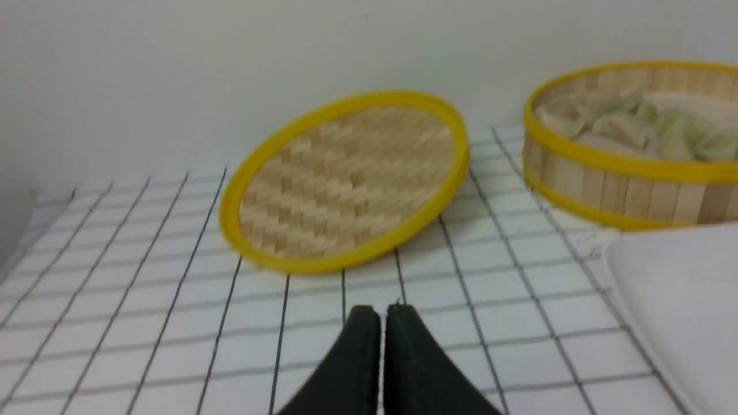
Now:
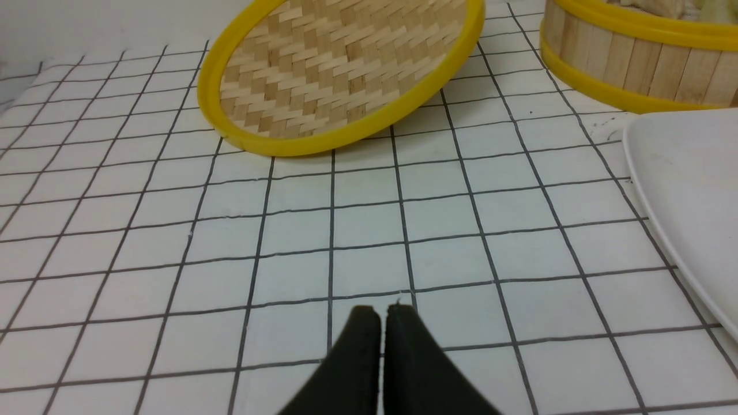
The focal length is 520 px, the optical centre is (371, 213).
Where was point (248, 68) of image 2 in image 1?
[264, 194]
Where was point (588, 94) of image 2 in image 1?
[570, 211]
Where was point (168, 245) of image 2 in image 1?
[194, 357]
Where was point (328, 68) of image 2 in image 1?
[335, 194]
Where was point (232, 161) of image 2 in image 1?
[251, 280]
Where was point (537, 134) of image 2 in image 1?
[526, 248]
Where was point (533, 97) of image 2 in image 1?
[520, 215]
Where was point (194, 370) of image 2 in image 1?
out of view
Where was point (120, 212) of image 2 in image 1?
[148, 330]
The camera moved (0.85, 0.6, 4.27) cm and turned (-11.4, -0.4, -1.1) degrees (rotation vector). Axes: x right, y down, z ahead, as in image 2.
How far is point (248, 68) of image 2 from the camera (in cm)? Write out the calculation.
Same point in image 1: (264, 194)
Lens distortion: small
With the camera's turn undone = (264, 194) rotated by (11.4, 0.4, 1.1) degrees = (266, 86)
Shift in x = 266 - 248 = 18 px
Pixels from centre = 266 - 371 = -105 px
Depth = (focal length * move right - pixels from centre * move ahead) / shift = (520 * 0.85 - (-105) * 4.27) / 18 = (442 - (-448.35)) / 18 = 890.35 / 18 = 49.5 cm
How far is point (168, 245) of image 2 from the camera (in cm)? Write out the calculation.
Same point in image 1: (194, 357)
Lens distortion: small
With the camera's turn undone = (194, 357) rotated by (11.4, 0.4, 1.1) degrees = (202, 247)
Shift in x = 202 - 168 = 34 px
Pixels from centre = 202 - 371 = -169 px
Depth = (focal length * move right - pixels from centre * move ahead) / shift = (520 * 0.85 - (-169) * 4.27) / 34 = (442 - (-721.63)) / 34 = 1163.63 / 34 = 34.2 cm
